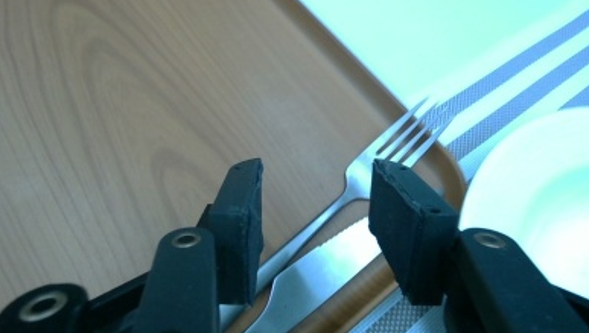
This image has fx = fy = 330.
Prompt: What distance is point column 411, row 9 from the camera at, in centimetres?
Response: approximately 24.6cm

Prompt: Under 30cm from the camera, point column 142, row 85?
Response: yes

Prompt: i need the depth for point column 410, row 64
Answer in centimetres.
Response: approximately 22.1cm

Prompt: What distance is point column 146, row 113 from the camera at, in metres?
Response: approximately 0.176m

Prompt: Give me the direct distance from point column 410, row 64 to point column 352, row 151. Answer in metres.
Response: approximately 0.085m

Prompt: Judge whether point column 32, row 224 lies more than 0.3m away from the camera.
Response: no

